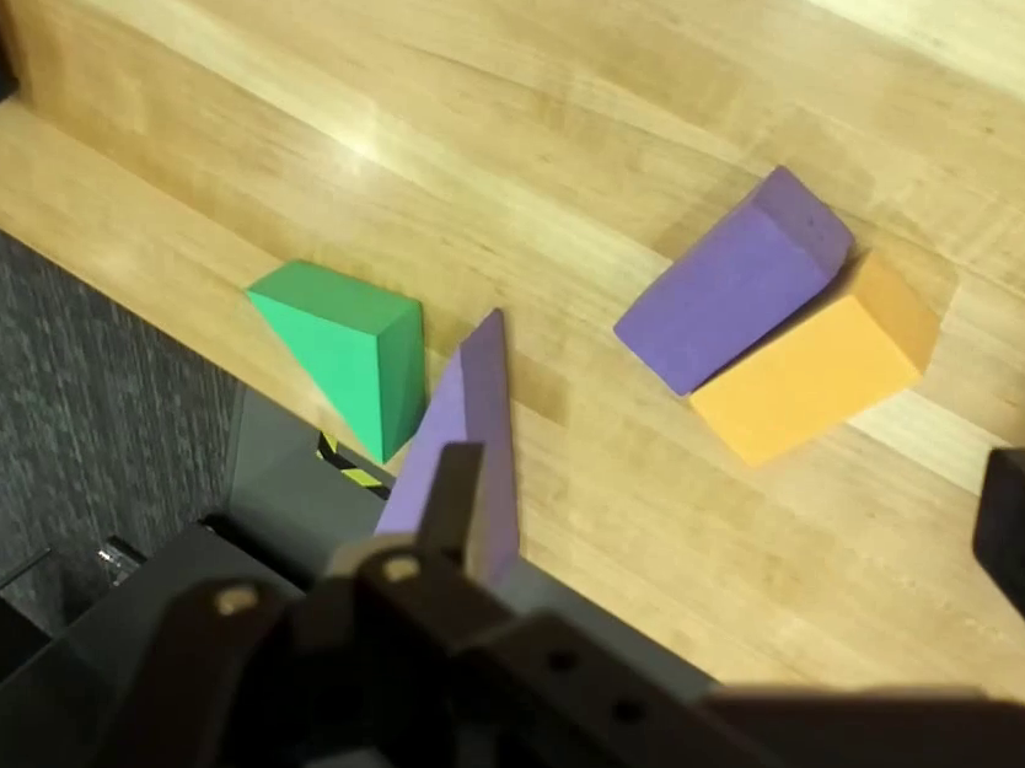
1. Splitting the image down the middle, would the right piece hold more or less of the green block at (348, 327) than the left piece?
Less.
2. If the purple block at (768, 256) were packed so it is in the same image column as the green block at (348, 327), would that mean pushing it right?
No.
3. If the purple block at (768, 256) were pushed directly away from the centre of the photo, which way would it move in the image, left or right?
Right.
